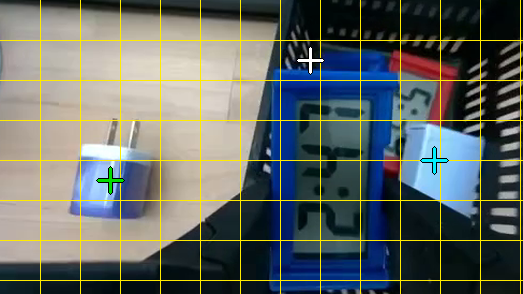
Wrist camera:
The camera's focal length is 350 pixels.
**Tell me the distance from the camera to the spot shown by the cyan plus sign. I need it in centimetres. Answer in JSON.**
{"estimate_cm": 15.9}

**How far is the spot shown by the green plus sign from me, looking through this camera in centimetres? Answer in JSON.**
{"estimate_cm": 18.0}

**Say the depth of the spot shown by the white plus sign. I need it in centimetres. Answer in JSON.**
{"estimate_cm": 20.3}

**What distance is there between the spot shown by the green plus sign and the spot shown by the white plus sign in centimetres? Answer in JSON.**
{"estimate_cm": 12.6}

